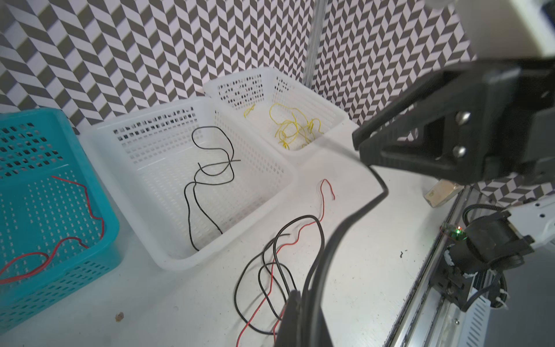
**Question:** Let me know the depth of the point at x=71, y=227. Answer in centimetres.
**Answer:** Around 37.0 cm

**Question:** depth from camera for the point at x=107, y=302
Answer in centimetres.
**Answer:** Around 31.2 cm

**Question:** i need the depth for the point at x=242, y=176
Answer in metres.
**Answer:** Around 0.500 m

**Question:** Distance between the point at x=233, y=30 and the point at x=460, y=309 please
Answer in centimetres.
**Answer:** Around 84.4 cm

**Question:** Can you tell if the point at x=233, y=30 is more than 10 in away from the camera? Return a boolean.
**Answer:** True

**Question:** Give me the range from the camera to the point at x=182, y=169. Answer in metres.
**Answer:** Around 0.490 m

